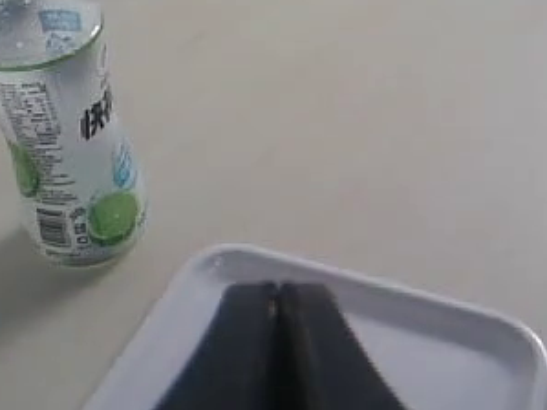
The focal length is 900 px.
Find the distance between the point at (235, 19) and the camera.
Answer: 70.0 centimeters.
Of the point at (35, 6) and the point at (128, 240), which lies nearer to the camera?
Answer: The point at (35, 6).
Verify: the point at (251, 138) has smaller depth from the camera than the point at (74, 152).
Answer: No.
Distance of the point at (35, 6) relative to the point at (251, 138)?
Answer: 21.2 centimeters.
Report the depth value at the point at (63, 211).
Answer: 48.2 centimeters.
